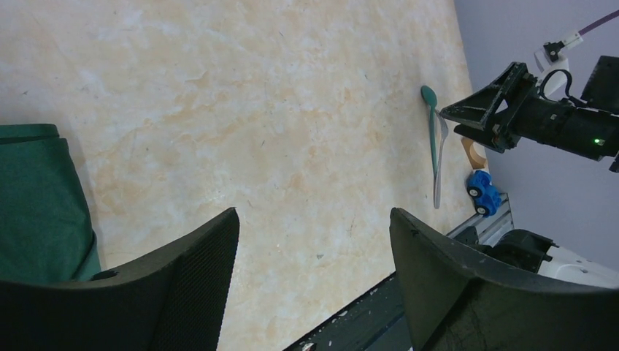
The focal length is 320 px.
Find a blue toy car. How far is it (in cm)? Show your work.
Pixel: (482, 190)
Edge pixels: (474, 173), (493, 214)
Span in pixels = sqrt((493 - 474)**2 + (214 - 173)**2) = 45 px
Real span ~ 9.6 cm
Depth = focal length * real span / span in pixels = 320 * 9.6 / 45 = 68.3 cm
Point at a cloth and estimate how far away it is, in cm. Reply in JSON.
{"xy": [48, 238], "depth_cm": 21.9}
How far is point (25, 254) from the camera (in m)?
0.211
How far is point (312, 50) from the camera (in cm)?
42.4
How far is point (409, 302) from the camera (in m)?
0.118
